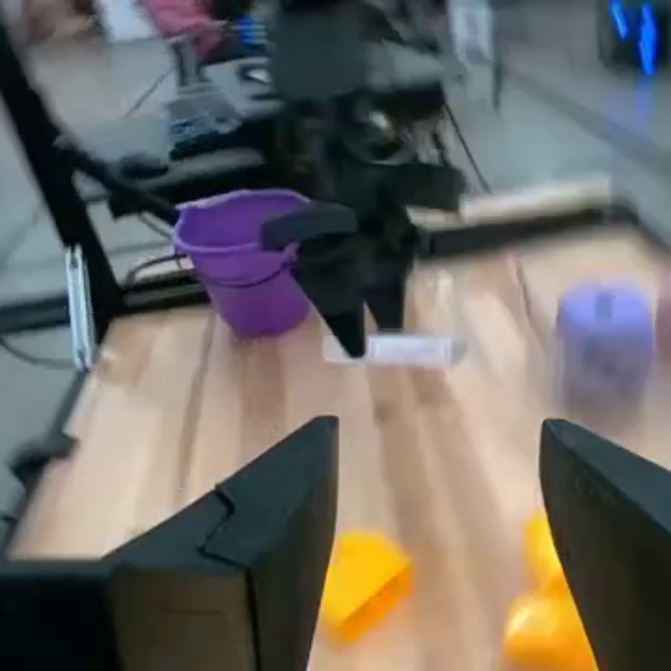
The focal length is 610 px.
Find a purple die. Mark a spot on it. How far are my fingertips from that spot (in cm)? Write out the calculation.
Where the fingertips would meet: at (444, 440), depth ≈ 10.9 cm
Purple die: at (604, 314), depth ≈ 53.8 cm
Forward = object depth - fingertip depth = 53.8 - 10.9 = 42.9 cm
Right of the fingertips ≈ 18.4 cm
Down from the fingertips ≈ -3.9 cm
Straight-line distance = √(forward² + right² + down²) = √(42.9² + 18.4² + (-3.9)²) = 46.8 cm
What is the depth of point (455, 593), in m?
0.43
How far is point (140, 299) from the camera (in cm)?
82.2
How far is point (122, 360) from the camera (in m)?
0.73
